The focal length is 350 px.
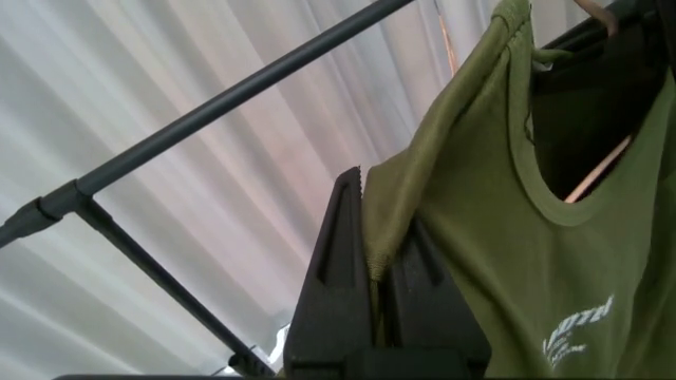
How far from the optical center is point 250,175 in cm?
122.3

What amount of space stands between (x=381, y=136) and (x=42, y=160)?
1081 millimetres

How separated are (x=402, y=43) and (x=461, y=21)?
252 mm

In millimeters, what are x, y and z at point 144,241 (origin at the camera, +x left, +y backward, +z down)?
(638, -1140, 166)

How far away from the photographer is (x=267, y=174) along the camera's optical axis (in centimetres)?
124.6

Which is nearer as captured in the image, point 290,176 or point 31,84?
point 31,84

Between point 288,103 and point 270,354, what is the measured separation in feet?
3.44

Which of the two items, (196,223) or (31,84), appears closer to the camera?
(31,84)

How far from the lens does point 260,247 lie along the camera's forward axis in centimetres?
135.6

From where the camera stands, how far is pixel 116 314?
1.25 m

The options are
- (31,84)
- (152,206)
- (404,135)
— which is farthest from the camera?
(404,135)

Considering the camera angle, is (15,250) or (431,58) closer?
(15,250)

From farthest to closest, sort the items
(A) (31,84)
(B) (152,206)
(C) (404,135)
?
(C) (404,135)
(B) (152,206)
(A) (31,84)

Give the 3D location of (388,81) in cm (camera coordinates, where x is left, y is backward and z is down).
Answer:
(-19.3, -124.1, -39.9)

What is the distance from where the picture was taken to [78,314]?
3.803 feet

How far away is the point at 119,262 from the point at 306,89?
2.822 feet

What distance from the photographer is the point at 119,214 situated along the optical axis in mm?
1062

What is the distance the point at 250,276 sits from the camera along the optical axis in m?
1.40

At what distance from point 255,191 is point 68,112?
591 millimetres

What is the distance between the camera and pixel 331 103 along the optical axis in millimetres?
1210

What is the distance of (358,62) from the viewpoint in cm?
118.3

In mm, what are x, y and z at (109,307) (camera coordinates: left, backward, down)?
(815, -1226, 420)

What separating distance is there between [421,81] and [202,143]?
835mm
